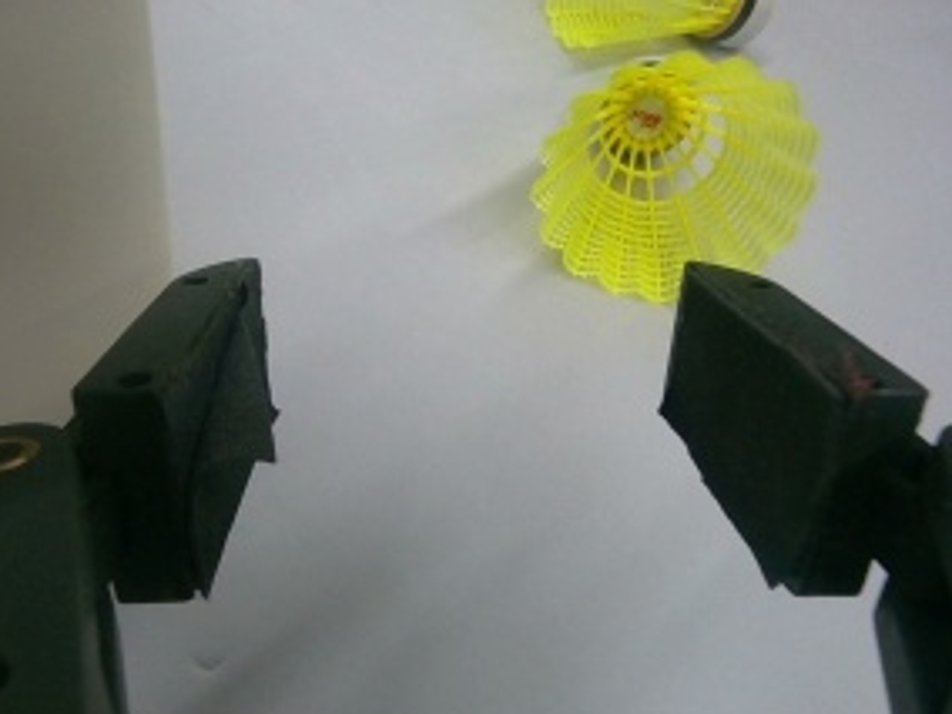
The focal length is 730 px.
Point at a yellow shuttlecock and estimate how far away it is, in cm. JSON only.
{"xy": [675, 186], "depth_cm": 20.7}
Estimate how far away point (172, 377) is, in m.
0.07
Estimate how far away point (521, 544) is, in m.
0.15
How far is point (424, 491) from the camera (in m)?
0.15
